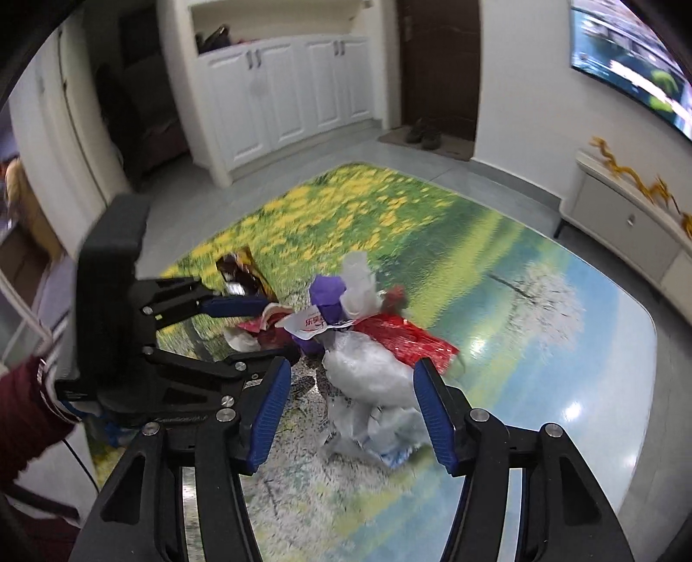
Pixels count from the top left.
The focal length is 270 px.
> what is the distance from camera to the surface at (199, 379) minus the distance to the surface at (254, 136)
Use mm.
-1352 mm
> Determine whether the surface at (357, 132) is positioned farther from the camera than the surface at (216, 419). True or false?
true
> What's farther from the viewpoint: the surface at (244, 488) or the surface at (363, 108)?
the surface at (363, 108)
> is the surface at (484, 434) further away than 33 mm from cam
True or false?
true
